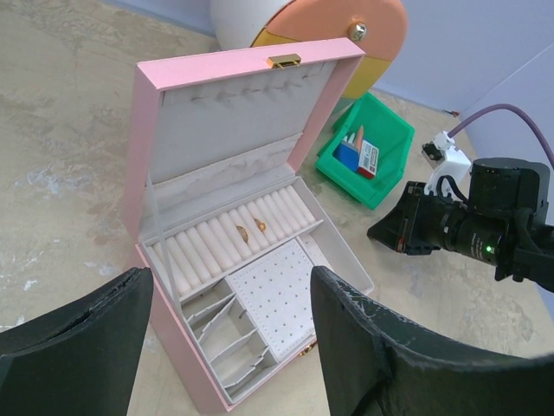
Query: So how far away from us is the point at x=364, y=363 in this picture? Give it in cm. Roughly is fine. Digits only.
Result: 8
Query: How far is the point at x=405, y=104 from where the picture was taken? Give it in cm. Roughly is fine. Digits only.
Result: 88
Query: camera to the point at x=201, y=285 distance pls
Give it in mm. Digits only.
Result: 361
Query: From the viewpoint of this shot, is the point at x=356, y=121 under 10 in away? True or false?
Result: false
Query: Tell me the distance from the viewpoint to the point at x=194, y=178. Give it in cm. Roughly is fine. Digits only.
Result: 35
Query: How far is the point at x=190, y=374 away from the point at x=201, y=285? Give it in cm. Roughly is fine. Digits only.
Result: 8
